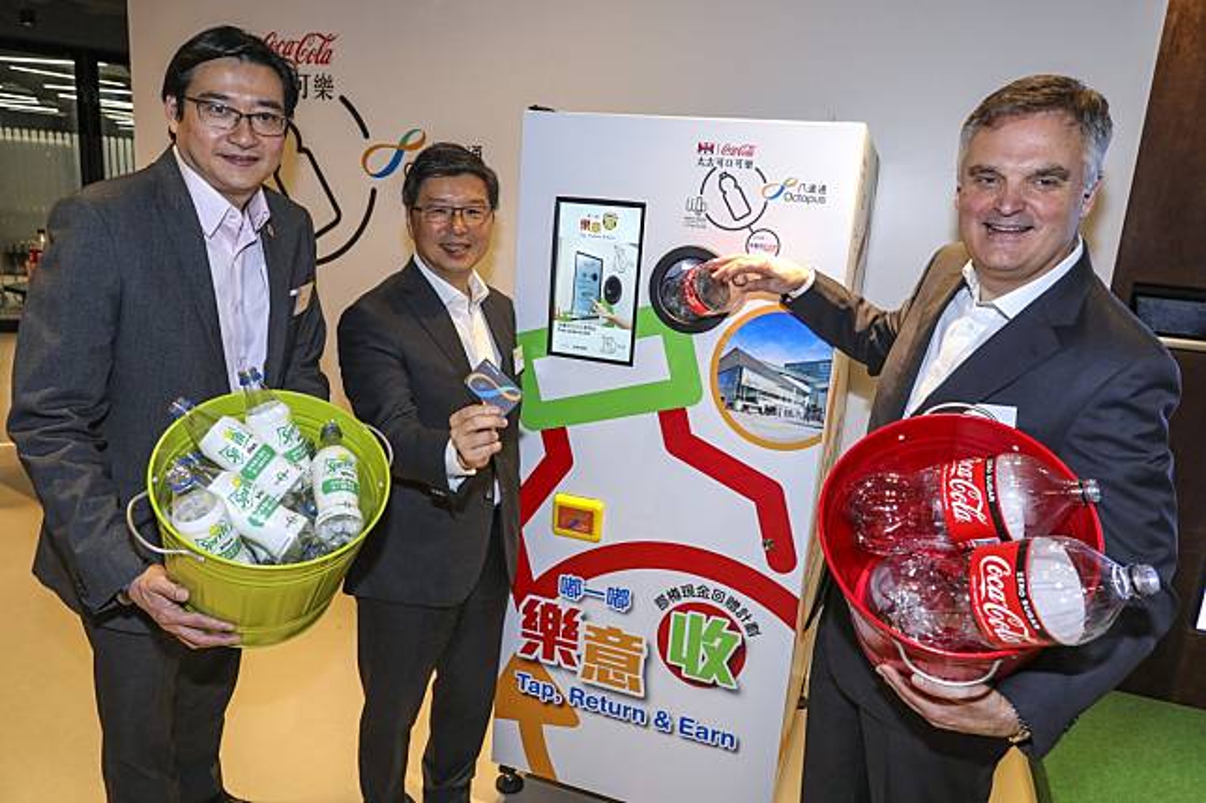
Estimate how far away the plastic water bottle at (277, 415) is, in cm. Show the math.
Edge pixels: (239, 377), (309, 470)
Physical span ≈ 19.5 cm
Apparent span = √((309 - 239)² + (470 - 377)²) = 116 px
Focal length ≈ 800 px
Distance from the camera = focal length × physical span / apparent span = 800 × 19.5 / 116 = 134.5 cm
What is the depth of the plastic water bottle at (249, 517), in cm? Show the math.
Edge pixels: (192, 484), (311, 557)
Physical span ≈ 21.6 cm
Apparent span = √((311 - 192)² + (557 - 484)²) = 140 px
Distance from the camera = focal length × physical span / apparent span = 800 × 21.6 / 140 = 123.4 cm
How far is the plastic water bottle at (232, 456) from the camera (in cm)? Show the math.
Edge pixels: (175, 402), (297, 496)
Physical span ≈ 24.6 cm
Apparent span = √((297 - 175)² + (496 - 402)²) = 154 px
Distance from the camera = focal length × physical span / apparent span = 800 × 24.6 / 154 = 127.8 cm
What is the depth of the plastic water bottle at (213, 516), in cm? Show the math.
Edge pixels: (190, 454), (231, 560)
Physical span ≈ 17.3 cm
Apparent span = √((231 - 190)² + (560 - 454)²) = 114 px
Distance from the camera = focal length × physical span / apparent span = 800 × 17.3 / 114 = 121.4 cm
